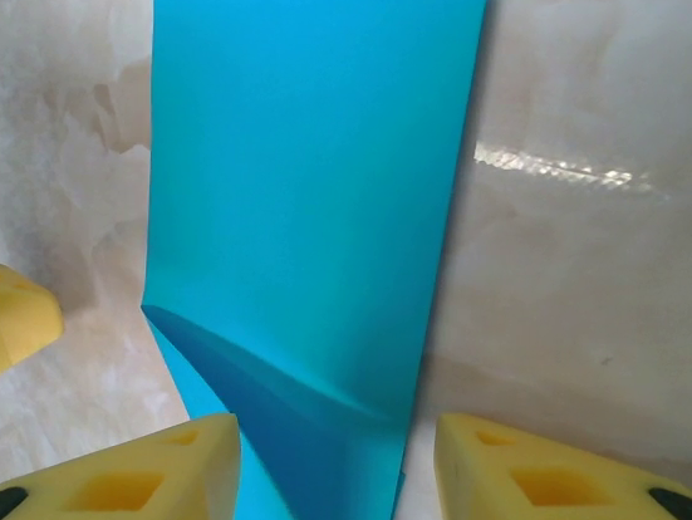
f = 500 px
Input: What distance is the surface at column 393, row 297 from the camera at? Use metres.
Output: approx. 0.098 metres
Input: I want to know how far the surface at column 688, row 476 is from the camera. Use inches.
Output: approx. 2.9 inches
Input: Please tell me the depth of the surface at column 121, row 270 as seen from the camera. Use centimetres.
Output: approx. 15.9 centimetres
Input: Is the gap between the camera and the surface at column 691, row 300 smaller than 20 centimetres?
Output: yep
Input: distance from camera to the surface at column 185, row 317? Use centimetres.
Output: approx. 14.2 centimetres
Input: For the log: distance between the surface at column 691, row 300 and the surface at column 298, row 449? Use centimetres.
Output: approx. 8.8 centimetres
